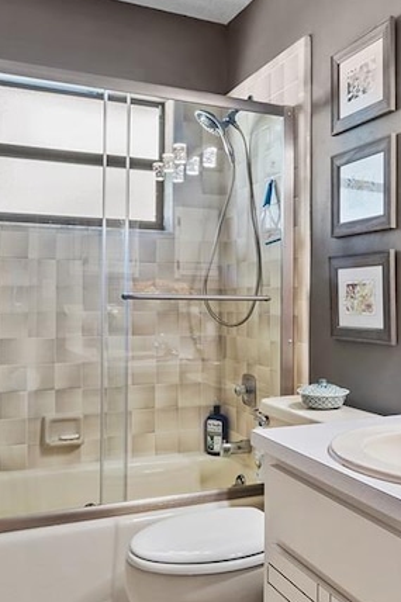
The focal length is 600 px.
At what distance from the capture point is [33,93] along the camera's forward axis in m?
2.36

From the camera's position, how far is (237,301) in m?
2.59

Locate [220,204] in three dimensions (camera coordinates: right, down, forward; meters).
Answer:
(0.09, -0.42, 2.59)

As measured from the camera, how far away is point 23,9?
8.95ft

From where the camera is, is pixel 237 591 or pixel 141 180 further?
pixel 141 180

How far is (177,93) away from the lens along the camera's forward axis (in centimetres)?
242

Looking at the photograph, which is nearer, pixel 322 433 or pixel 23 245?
pixel 322 433

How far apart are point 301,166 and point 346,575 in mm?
1704

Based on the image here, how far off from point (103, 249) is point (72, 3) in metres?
1.24

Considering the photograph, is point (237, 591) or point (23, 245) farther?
point (23, 245)

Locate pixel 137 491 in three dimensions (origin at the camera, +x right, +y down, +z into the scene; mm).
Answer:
(-242, 750, 2398)

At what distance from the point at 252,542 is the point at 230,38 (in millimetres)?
2454

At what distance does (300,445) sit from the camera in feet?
4.23

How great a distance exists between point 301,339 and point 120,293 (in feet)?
2.50

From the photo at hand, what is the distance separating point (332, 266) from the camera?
2.20 m

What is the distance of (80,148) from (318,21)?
1.06 m

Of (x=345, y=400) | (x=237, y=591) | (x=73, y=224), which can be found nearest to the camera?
(x=237, y=591)

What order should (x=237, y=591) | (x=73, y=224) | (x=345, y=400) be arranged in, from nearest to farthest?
(x=237, y=591) → (x=345, y=400) → (x=73, y=224)

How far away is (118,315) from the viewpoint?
248 cm

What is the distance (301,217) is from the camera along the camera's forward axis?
95.9 inches

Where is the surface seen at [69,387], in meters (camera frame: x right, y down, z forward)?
(-0.53, 0.36, 2.53)

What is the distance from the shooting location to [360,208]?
6.65 feet

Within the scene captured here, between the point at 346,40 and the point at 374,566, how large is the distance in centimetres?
178
